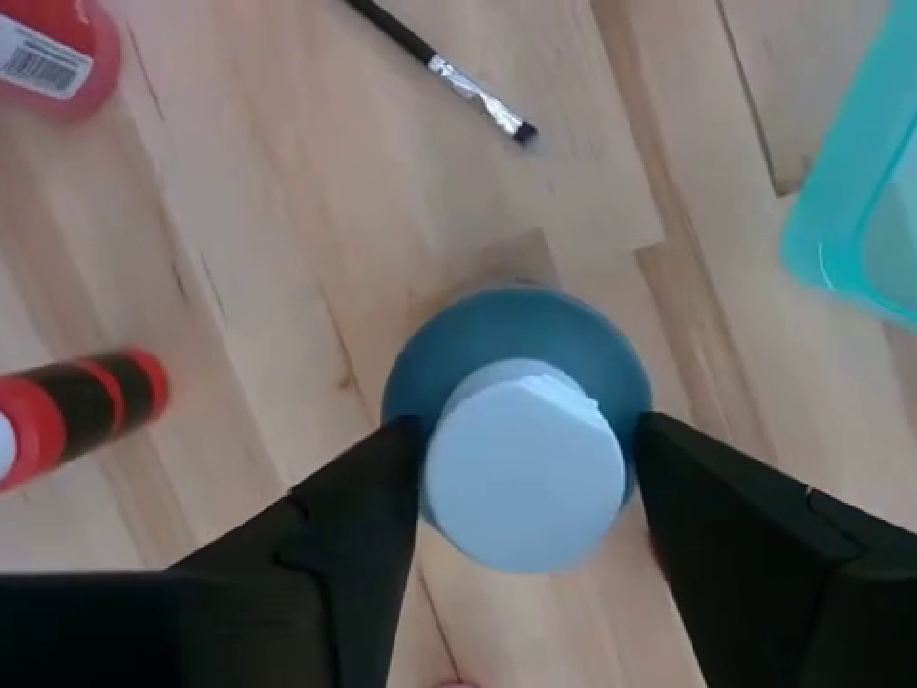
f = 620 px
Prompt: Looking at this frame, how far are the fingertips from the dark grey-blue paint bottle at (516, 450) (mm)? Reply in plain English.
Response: Straight-line range from the fingertips to the dark grey-blue paint bottle at (516, 450): 23 mm.

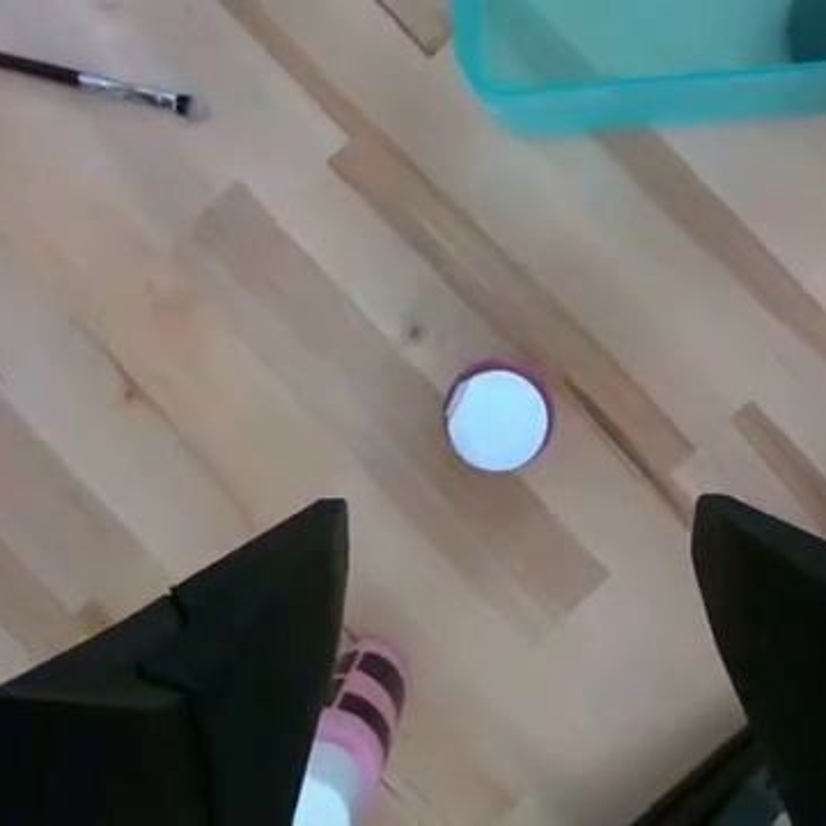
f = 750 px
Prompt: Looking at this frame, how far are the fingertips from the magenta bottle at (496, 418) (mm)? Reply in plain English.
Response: Straight-line range from the fingertips to the magenta bottle at (496, 418): 92 mm.

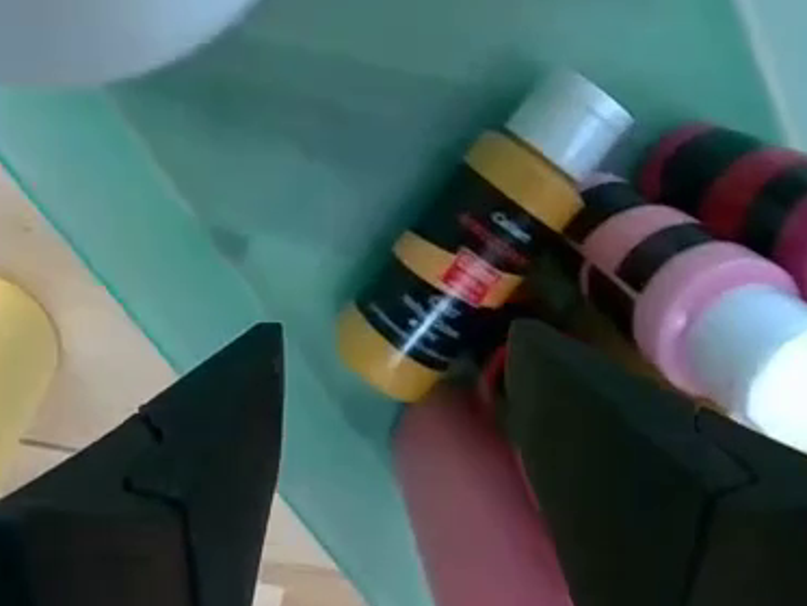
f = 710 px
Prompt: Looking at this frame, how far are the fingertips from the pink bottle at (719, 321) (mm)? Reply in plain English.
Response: Straight-line range from the fingertips to the pink bottle at (719, 321): 68 mm.

